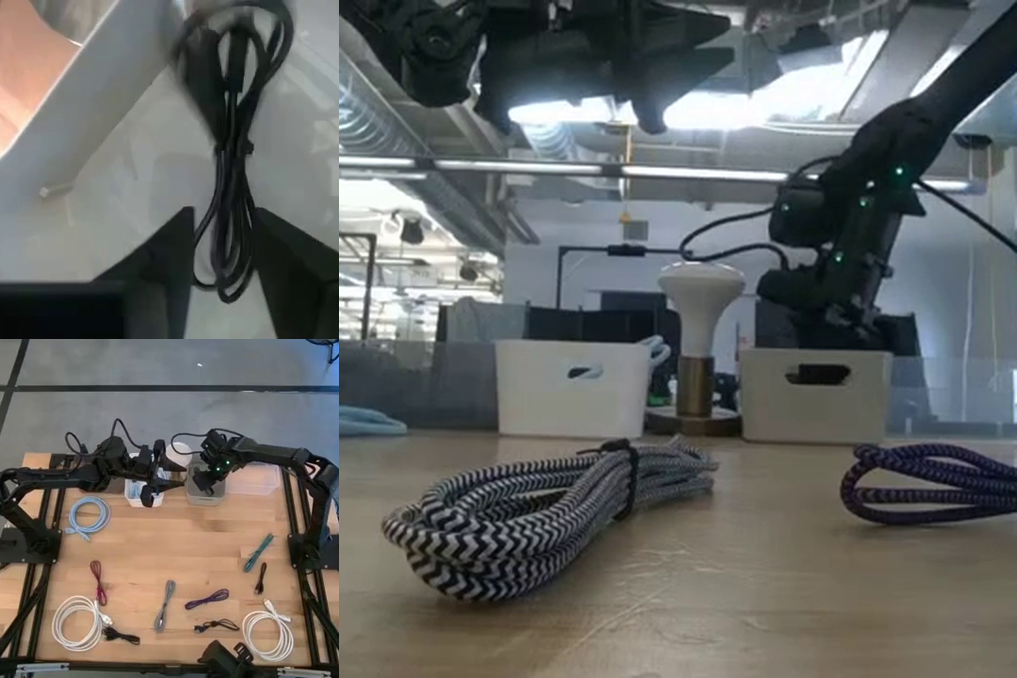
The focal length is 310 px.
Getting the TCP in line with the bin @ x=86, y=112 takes 5.5cm to the left and 3.3cm up.
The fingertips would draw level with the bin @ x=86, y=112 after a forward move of 2.7cm.
